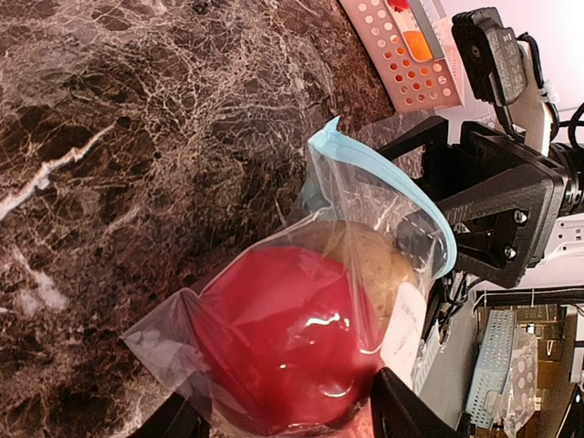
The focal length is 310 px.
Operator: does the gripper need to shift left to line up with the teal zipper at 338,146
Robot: No
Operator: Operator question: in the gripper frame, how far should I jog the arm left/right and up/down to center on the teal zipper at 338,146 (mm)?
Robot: 19 millimetres to the right, then 64 millimetres up
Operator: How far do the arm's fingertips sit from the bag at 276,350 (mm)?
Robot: ~29 millimetres
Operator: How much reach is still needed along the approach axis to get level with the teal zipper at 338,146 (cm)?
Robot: ~6.3 centimetres
